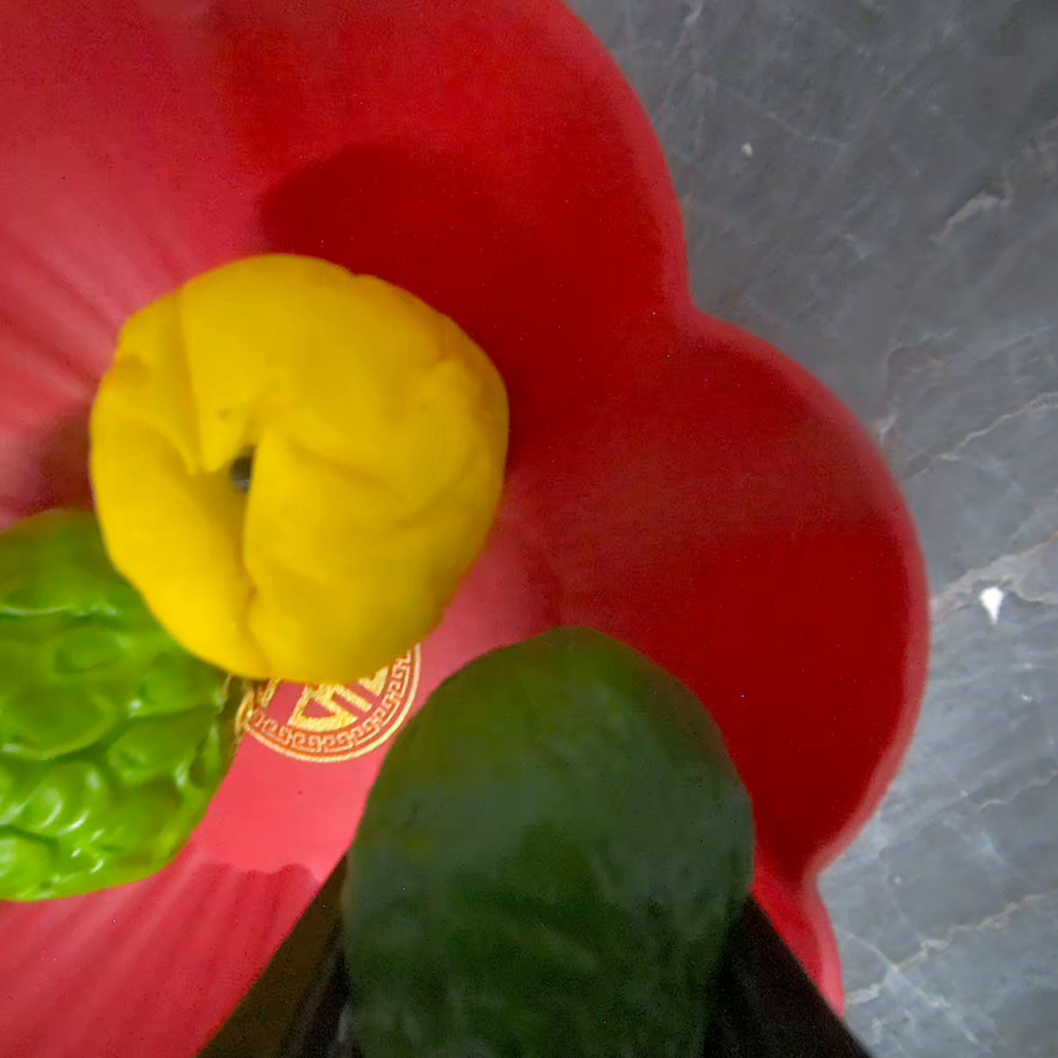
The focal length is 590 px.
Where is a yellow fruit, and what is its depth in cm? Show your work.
Position in the image: (297, 424)
Opposite edges: (222, 667), (357, 276)
Size in pixels = sqrt((357 - 222)**2 + (667 - 276)**2) = 414 px
Actual size ~ 5.9 cm
Depth = focal length * actual size / size in pixels = 590 * 5.9 / 414 = 8.4 cm
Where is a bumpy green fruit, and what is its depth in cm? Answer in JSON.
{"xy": [3, 743], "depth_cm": 10.1}
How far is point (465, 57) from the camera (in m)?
0.09
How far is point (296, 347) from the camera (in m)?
0.08
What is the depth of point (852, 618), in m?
0.10
